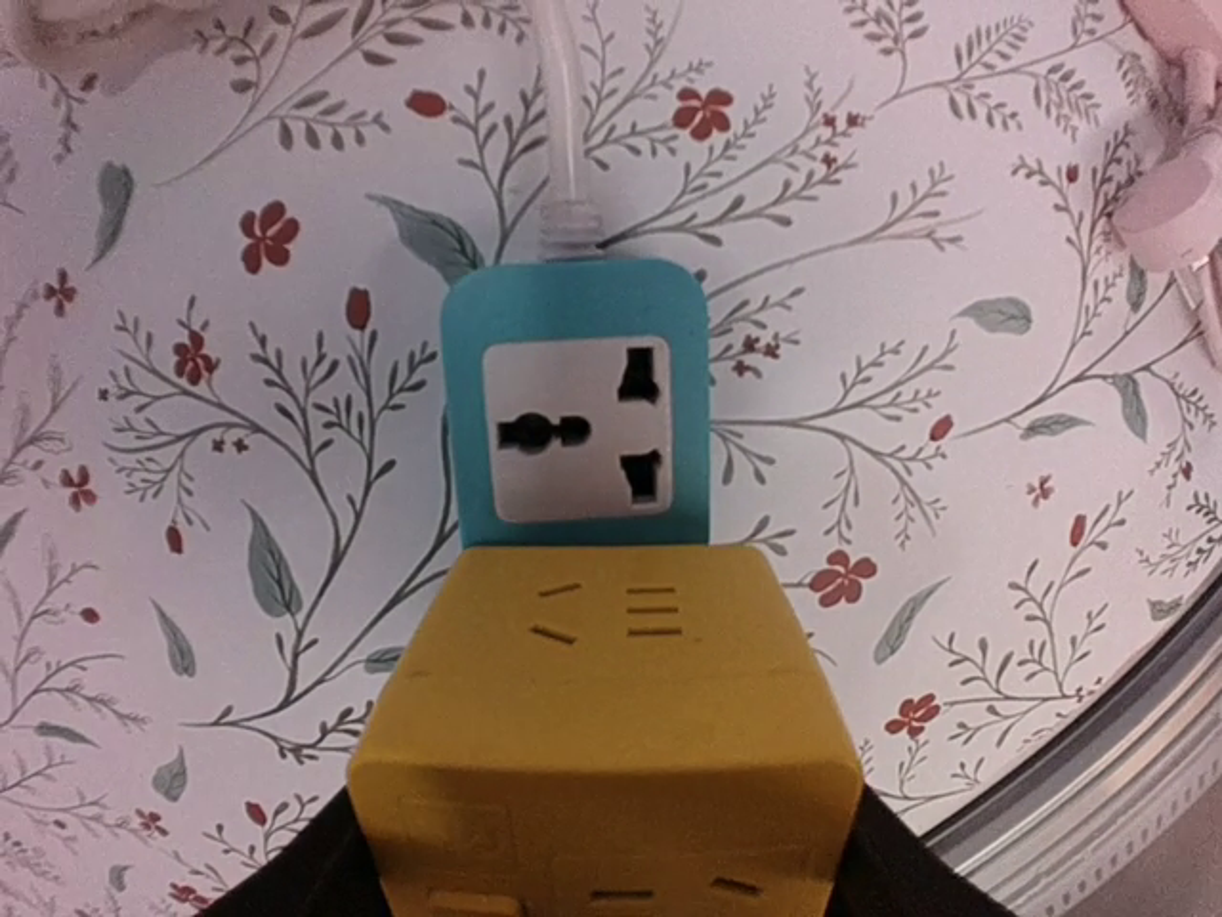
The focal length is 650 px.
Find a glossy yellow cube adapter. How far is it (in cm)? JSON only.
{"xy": [608, 736], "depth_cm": 6.7}
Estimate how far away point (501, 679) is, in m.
0.078
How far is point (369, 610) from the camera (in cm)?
15.7
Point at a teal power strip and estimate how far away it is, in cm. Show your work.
Position in the image: (562, 304)
Edges: (448, 405), (710, 400)
Span in the image = √((710 − 448)² + (405 − 400)²) = 262 px
True span ≈ 4.8 cm
Distance = focal length × true span ÷ span in the image = 650 × 4.8 ÷ 262 = 11.9 cm
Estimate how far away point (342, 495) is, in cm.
15.0
